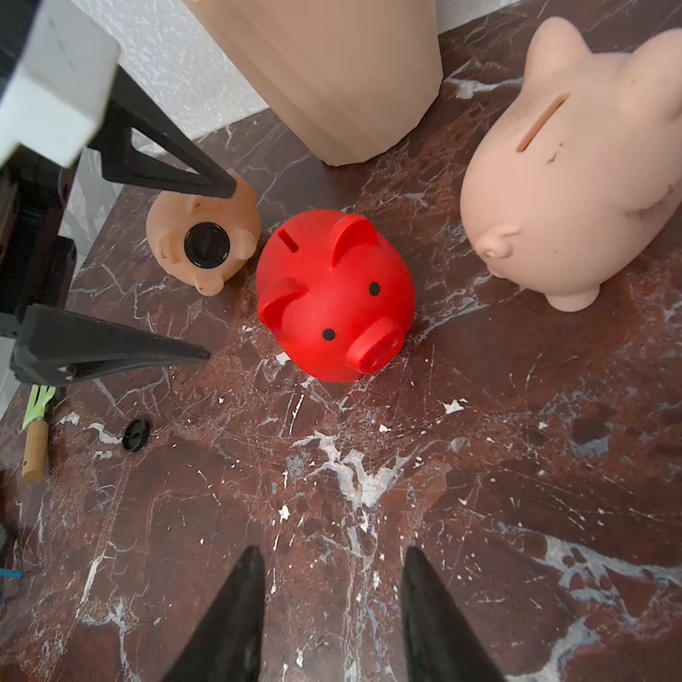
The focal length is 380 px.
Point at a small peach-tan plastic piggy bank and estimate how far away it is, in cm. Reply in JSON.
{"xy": [581, 171], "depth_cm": 17.3}
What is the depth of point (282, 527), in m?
0.28
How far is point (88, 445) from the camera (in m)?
0.46
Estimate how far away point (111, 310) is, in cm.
56.8
